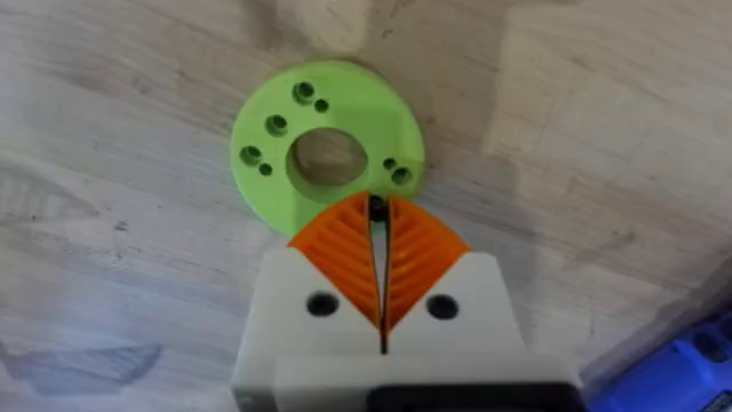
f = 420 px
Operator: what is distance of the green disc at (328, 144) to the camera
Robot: 20.5 cm, roughly.
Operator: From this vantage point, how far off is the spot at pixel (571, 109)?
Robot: Depth: 19.8 cm.
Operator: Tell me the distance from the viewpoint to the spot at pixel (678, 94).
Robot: Looks like 19.5 cm.
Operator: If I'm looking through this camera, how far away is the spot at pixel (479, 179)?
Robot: It's roughly 21.6 cm from the lens.
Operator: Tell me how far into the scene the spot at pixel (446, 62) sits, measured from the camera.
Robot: The depth is 18.7 cm.
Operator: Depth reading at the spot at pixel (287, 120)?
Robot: Depth: 18.0 cm.
